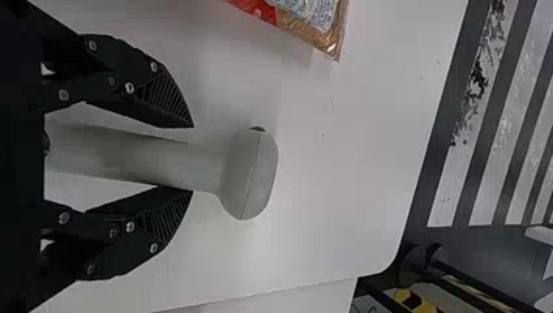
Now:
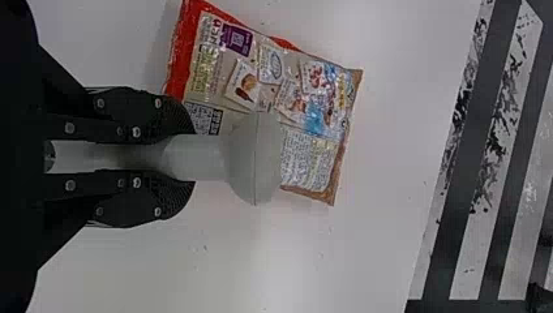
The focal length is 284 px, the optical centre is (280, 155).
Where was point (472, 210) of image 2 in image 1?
[453, 142]
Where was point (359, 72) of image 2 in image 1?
out of view
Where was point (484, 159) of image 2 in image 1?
[467, 91]
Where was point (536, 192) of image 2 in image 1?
[511, 124]
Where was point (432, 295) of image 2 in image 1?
[412, 223]
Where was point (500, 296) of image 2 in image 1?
[470, 223]
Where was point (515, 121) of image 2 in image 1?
[500, 51]
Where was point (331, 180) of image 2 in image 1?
[338, 17]
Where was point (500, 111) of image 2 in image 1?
[486, 39]
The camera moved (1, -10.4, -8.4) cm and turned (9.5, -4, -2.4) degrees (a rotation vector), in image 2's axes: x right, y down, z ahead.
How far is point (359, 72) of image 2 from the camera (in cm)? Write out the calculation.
In image 1: out of view, so can't triangulate
Depth ~ 34.9 cm
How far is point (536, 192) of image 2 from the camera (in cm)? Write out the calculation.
In image 1: (511, 124)
Lens distortion: small
Without the rotation = (511, 124) rotated by (-9.5, 4, 2.4) degrees = (546, 182)
Shift in x = 546 - 536 = 10 px
Pixels from centre = 546 - 280 = 266 px
Depth = (focal length * move right - pixels from centre * move ahead) / shift = (284 * 1 - 266 * (-8.4)) / 10 = (284 - (-2234.4)) / 10 = 2518.4 / 10 = 251.8 cm
